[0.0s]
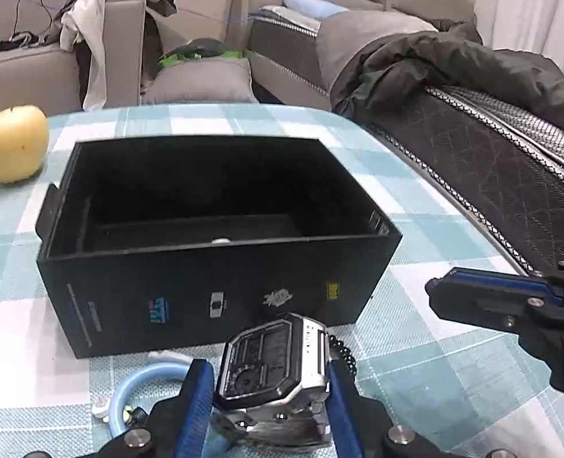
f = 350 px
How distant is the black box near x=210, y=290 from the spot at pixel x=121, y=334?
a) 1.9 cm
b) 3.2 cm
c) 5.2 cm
c
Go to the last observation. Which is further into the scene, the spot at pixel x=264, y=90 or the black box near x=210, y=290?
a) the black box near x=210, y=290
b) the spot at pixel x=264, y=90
b
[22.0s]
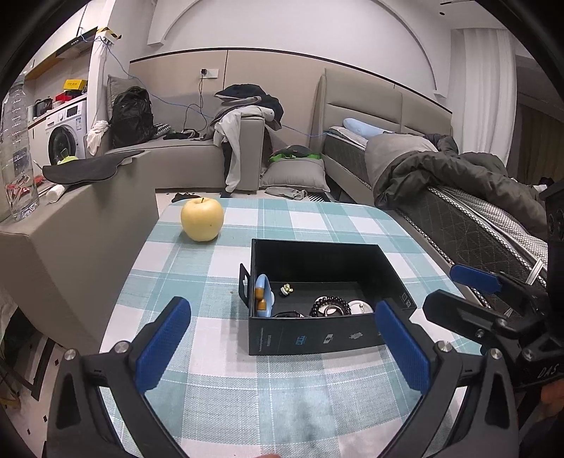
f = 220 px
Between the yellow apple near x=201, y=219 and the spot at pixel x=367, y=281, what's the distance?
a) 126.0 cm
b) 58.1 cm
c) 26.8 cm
c
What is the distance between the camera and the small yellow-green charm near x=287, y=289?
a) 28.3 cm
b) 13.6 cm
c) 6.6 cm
a
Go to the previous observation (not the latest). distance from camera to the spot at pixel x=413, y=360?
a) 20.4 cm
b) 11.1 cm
a
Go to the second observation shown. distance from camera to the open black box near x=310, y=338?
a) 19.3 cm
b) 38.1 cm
a
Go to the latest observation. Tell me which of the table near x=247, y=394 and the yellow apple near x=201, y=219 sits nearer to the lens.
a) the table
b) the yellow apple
a
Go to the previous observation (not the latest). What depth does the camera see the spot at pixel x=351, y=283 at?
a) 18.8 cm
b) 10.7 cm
a
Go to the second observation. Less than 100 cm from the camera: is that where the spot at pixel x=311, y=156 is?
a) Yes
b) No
b
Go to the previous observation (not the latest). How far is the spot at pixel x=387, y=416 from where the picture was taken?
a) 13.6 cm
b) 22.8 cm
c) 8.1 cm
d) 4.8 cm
c
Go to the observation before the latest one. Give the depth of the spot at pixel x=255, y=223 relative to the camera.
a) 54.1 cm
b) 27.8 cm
b
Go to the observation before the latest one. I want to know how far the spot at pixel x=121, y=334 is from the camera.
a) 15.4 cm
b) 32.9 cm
a
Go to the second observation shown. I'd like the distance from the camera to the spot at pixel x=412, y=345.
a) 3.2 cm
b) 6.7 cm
b
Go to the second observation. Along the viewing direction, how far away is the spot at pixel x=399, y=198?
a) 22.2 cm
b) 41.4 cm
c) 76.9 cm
c
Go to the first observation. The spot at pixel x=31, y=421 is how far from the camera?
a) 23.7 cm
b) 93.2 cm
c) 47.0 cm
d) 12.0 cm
d
